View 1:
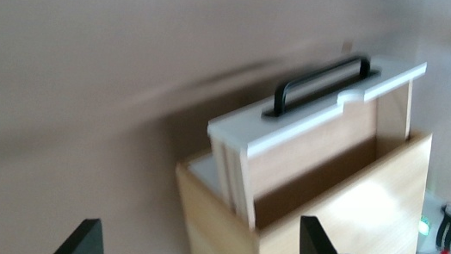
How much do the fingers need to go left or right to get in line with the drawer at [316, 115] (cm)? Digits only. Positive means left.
-11.4
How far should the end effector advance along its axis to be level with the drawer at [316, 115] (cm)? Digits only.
21.5
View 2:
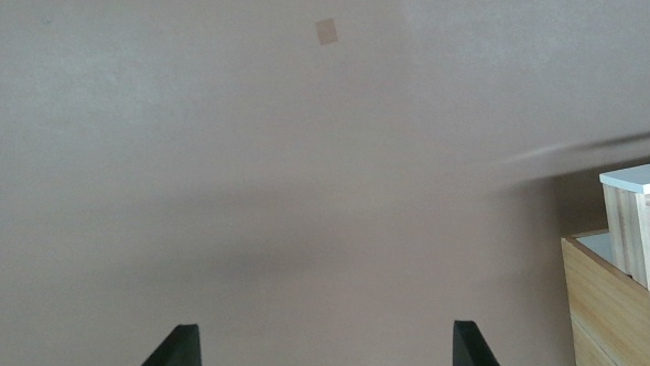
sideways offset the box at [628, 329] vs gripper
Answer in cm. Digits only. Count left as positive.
-28.9
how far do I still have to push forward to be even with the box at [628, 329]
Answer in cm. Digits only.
26.0
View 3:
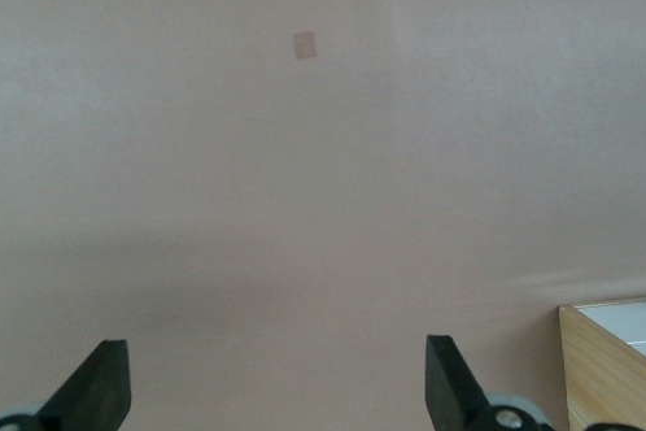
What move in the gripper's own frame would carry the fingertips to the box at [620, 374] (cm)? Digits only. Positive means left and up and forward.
-29.2, -16.0, 27.7
